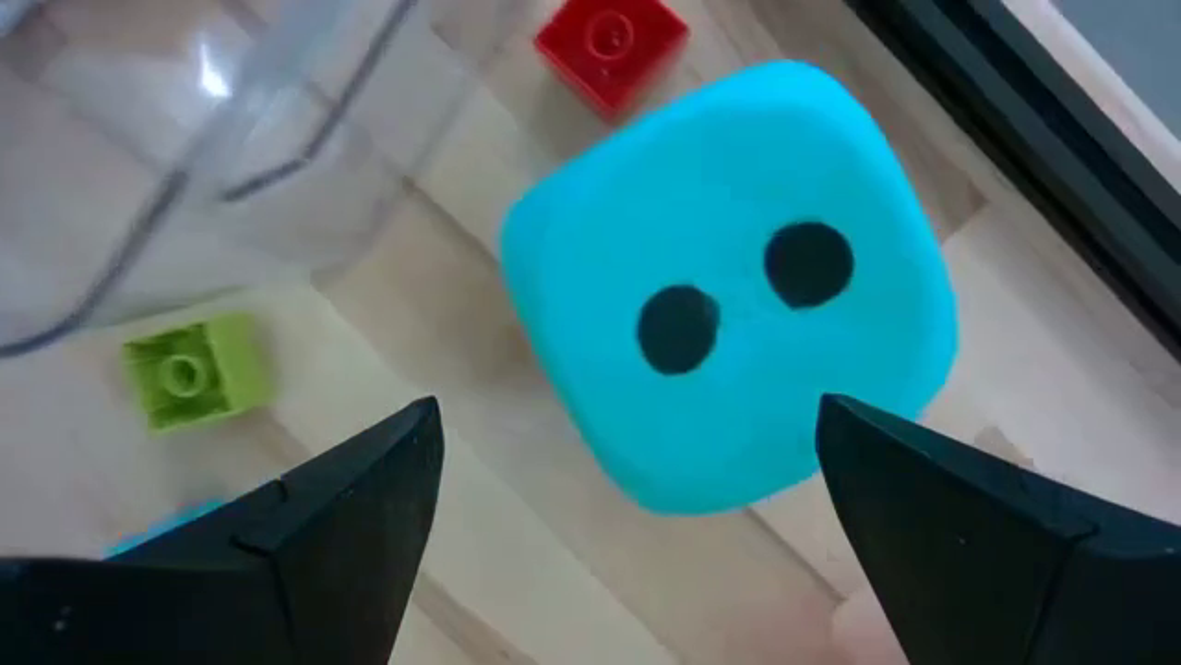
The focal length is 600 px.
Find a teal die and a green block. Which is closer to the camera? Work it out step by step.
Teal die: pixel (739, 278), depth ≈ 11.5 cm
Green block: pixel (192, 366), depth ≈ 19.2 cm
Comparison: 11.5 < 19.2
Closer to the camera: teal die
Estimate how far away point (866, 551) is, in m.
0.092
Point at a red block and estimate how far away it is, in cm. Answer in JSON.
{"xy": [611, 43], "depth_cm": 16.9}
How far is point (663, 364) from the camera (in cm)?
11.8
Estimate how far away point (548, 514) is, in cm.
20.6
